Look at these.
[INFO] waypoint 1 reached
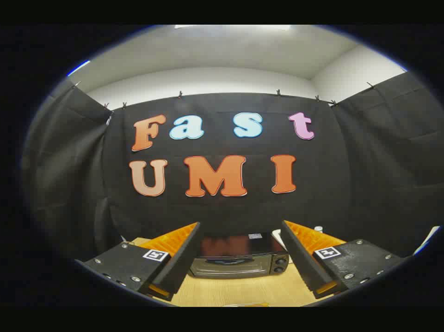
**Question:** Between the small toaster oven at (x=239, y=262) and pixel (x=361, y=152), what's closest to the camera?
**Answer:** The small toaster oven at (x=239, y=262).

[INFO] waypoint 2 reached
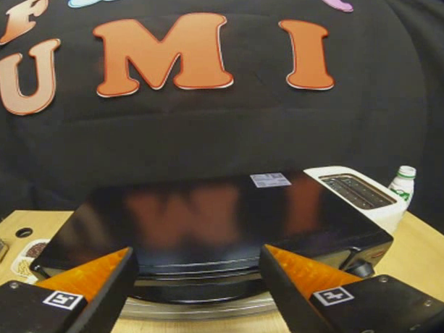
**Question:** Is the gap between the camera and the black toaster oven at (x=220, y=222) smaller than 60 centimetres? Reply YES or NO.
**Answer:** YES.

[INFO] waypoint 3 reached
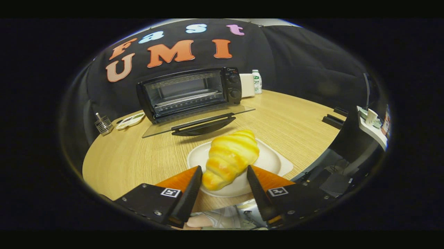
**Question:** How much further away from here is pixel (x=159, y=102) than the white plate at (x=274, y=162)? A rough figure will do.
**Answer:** Roughly 22 centimetres.

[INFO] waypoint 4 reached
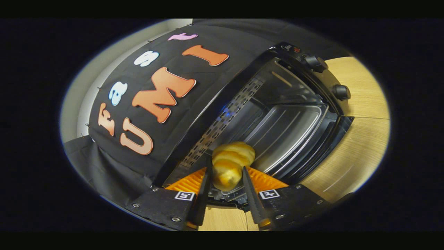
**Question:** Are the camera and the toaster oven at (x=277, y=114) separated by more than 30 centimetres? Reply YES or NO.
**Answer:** NO.

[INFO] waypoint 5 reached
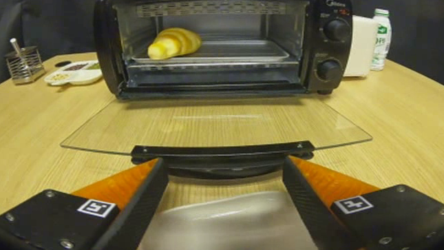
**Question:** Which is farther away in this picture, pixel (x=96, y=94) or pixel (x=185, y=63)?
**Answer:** Pixel (x=96, y=94).

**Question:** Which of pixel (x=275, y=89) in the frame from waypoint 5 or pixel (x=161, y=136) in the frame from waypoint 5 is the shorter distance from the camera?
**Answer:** Pixel (x=161, y=136) in the frame from waypoint 5.

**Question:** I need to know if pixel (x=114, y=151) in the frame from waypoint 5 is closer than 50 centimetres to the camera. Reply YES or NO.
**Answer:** YES.

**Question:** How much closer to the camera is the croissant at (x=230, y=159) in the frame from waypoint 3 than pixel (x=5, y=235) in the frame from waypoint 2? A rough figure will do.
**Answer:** 30 centimetres.

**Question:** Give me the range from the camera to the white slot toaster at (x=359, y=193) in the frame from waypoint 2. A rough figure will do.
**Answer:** Roughly 38 centimetres.

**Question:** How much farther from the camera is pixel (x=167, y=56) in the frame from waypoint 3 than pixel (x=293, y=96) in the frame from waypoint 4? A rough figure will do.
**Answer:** 43 centimetres.

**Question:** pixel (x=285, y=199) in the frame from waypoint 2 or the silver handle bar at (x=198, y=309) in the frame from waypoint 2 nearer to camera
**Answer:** The silver handle bar at (x=198, y=309) in the frame from waypoint 2.

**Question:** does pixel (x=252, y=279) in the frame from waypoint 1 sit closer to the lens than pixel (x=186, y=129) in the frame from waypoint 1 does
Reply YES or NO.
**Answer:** YES.

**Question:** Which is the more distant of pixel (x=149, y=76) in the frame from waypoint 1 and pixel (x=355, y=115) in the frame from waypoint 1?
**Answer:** Pixel (x=149, y=76) in the frame from waypoint 1.

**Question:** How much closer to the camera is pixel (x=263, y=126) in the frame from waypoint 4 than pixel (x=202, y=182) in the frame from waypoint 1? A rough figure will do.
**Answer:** 68 centimetres.

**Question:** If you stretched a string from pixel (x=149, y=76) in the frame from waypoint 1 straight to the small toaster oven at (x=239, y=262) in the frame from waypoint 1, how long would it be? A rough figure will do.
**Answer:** Roughly 207 centimetres.

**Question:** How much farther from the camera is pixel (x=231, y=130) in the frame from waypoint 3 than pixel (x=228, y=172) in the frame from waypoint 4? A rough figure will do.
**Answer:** 15 centimetres.

